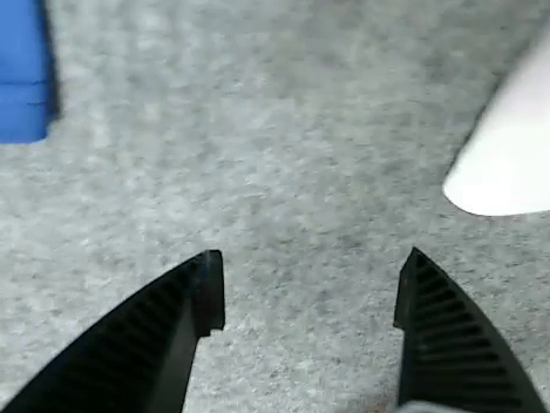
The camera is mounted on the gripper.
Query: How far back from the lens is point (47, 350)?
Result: Around 8.3 inches
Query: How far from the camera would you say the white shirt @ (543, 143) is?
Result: Around 7.0 inches
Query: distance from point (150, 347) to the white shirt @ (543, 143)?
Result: Around 5.6 inches
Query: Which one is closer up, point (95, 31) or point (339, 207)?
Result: Point (95, 31)
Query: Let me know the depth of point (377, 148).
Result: Around 7.0 inches
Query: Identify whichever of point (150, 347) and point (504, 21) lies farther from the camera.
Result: Point (504, 21)
